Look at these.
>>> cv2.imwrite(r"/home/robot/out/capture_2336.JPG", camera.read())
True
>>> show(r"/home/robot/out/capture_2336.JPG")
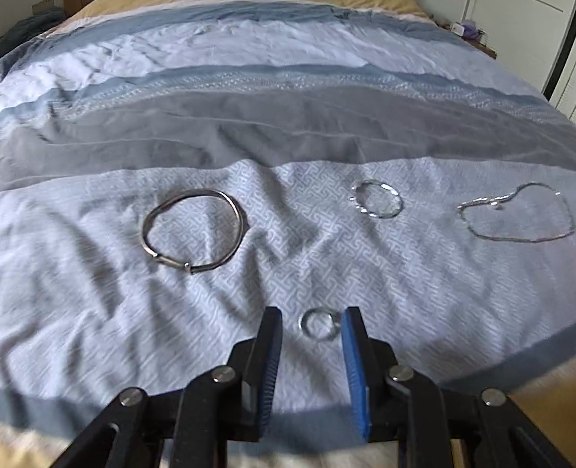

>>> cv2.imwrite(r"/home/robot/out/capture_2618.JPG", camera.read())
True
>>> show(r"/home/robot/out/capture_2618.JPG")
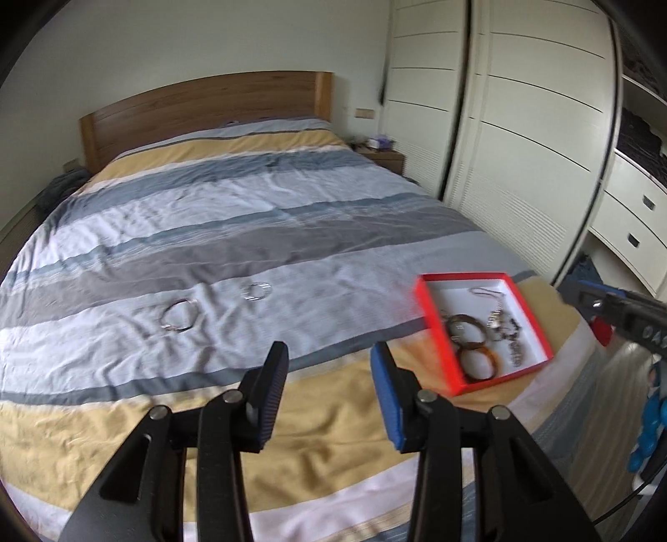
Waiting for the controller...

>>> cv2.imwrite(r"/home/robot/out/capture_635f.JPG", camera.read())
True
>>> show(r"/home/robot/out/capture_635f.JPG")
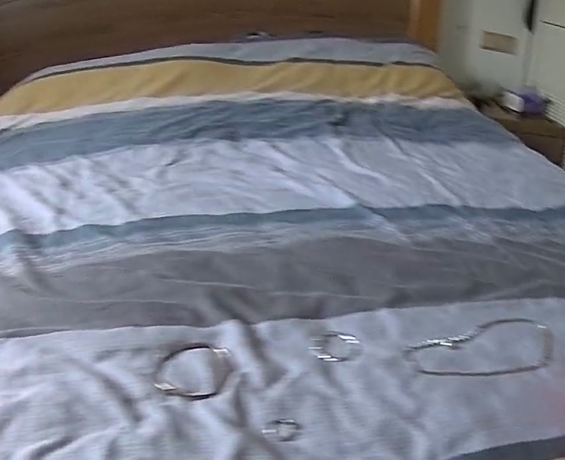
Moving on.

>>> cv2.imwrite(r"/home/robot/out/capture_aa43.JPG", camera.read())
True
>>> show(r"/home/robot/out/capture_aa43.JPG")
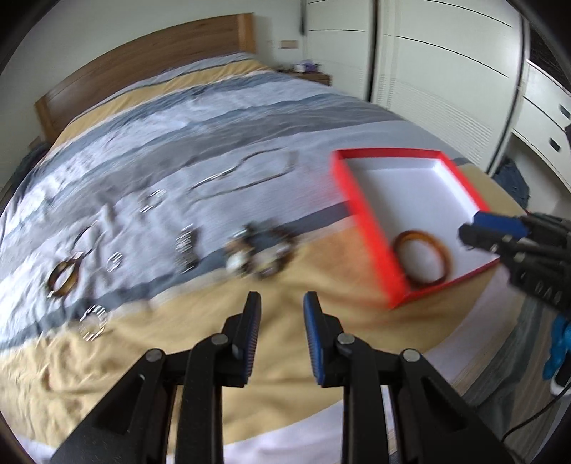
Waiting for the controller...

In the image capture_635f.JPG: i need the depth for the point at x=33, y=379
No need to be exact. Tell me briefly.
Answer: Close to 40 cm.
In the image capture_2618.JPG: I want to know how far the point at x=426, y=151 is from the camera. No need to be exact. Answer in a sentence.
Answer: I'd say 152 cm.
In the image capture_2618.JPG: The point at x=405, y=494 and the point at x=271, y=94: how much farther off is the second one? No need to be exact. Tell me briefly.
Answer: Something like 119 cm.
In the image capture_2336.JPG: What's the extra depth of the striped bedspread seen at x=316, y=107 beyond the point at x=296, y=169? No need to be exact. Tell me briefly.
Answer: by 7 cm
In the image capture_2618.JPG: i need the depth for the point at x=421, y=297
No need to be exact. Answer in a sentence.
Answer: It's 40 cm away.
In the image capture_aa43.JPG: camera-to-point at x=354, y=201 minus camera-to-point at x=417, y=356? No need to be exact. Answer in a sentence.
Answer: The point at x=354, y=201 is farther by 17 cm.
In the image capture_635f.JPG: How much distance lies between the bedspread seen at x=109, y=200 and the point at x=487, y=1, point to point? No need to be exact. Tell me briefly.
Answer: Approximately 185 cm.
